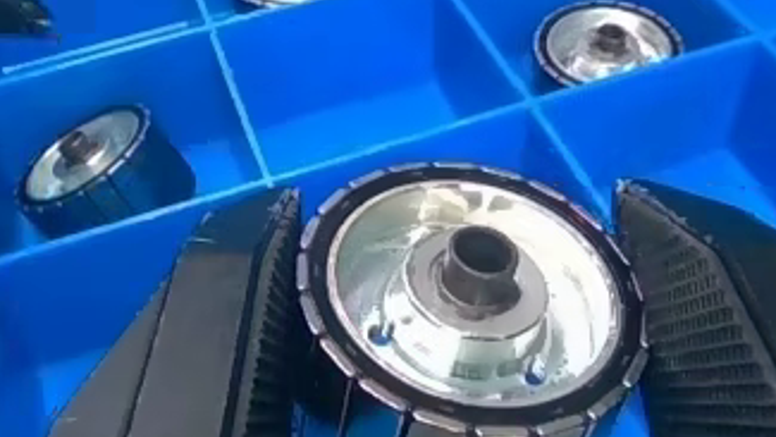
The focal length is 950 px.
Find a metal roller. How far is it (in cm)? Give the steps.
Position in the image: (466, 299)
Endpoints: (310, 356), (646, 351)
Apparent size = √((646 − 310)² + (356 − 351)²) = 336 px
Actual size ≈ 3.1 cm
Depth = focal length × actual size ÷ apparent size = 950 × 3.1 ÷ 336 = 8.8 cm
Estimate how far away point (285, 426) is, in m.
0.081
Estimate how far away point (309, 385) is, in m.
0.085
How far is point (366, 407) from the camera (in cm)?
8.0
